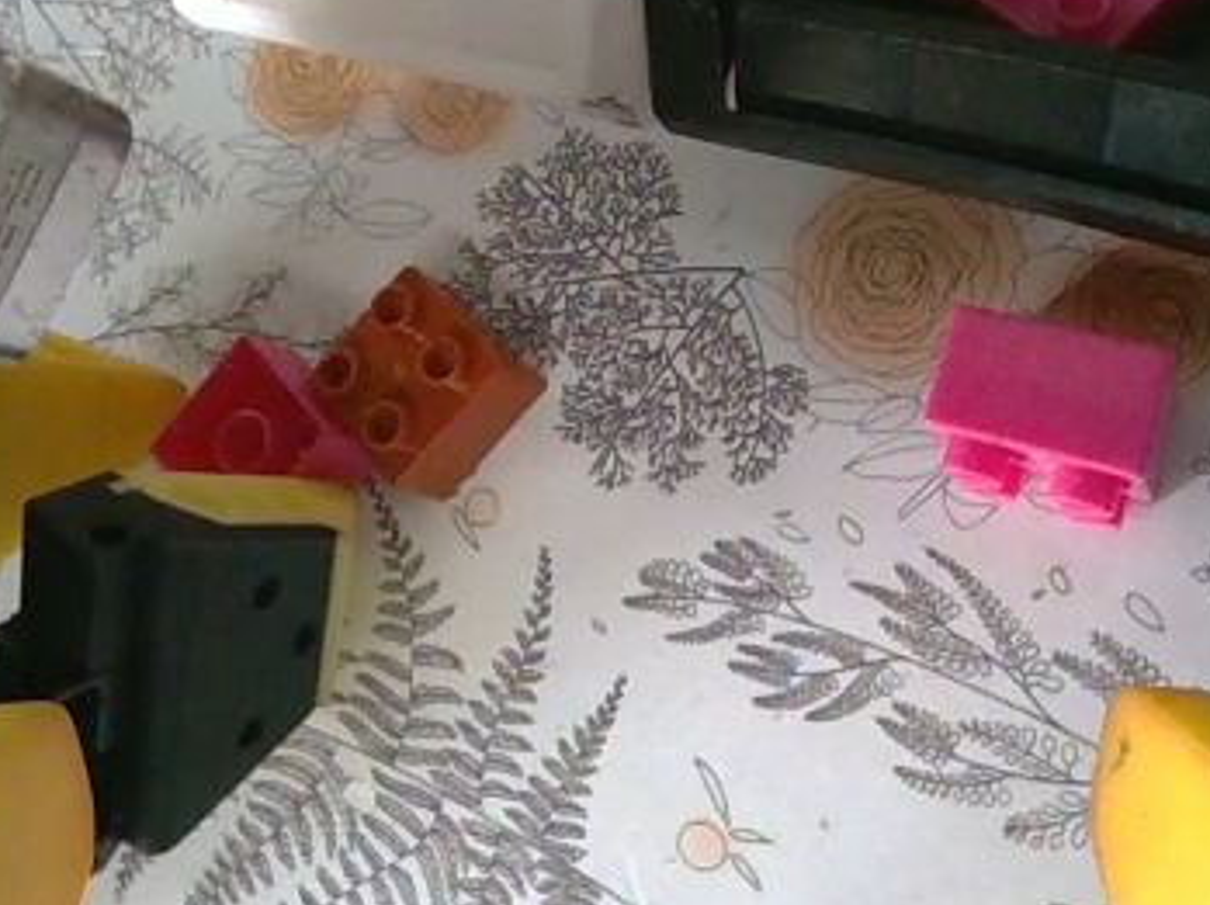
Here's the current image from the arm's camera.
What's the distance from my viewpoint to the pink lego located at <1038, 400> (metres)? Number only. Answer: 0.195
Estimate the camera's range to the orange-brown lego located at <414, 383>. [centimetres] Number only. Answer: 25.5
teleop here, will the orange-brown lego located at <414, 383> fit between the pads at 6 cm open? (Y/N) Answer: Y
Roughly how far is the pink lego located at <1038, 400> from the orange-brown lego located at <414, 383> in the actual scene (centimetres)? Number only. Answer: 11.4
